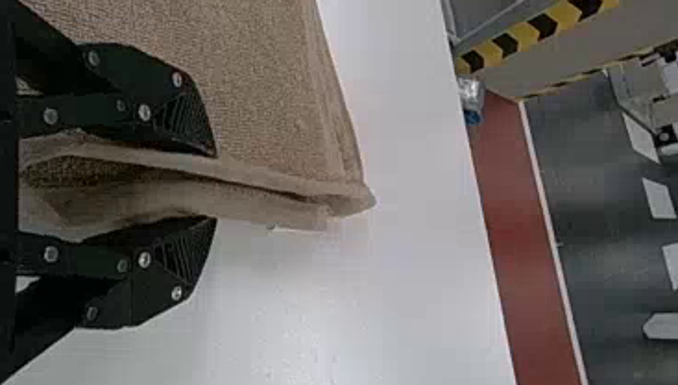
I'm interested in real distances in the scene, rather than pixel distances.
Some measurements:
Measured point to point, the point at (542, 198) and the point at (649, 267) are 2.72 m apart.
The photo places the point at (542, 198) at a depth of 2.69 m.
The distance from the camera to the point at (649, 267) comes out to 4.30 m.
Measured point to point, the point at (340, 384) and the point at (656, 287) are 5.44 m apart.
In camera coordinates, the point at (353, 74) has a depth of 0.32 m.
